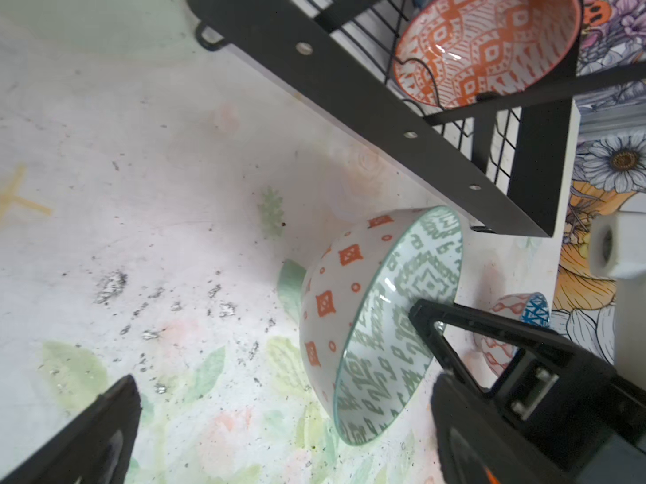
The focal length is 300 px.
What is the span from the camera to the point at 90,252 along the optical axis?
0.464ft

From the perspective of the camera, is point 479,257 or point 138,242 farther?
point 479,257

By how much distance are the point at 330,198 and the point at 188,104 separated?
0.124m

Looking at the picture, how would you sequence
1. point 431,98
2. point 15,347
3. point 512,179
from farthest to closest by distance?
point 512,179
point 431,98
point 15,347

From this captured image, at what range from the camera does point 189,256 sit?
0.175 m

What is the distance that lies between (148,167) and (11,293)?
0.084m

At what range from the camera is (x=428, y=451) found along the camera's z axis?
382 millimetres

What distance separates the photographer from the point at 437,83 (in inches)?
11.33

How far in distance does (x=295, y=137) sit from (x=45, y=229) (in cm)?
15.8

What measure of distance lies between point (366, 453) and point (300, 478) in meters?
0.079

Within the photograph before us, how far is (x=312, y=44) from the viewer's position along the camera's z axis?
5.67 inches

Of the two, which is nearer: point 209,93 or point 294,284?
point 209,93

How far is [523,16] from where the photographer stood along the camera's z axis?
0.800 feet

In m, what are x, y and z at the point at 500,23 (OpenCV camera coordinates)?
(0.143, -0.169, 0.255)

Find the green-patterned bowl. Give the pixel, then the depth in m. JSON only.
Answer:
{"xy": [378, 328], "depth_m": 0.207}

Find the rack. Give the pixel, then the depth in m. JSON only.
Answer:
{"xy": [332, 78], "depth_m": 0.167}

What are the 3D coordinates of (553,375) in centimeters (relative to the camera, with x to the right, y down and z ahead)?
(11.3, 6.1, 16.9)

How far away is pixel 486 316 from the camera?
0.192 m

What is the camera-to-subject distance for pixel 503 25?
25.6 cm
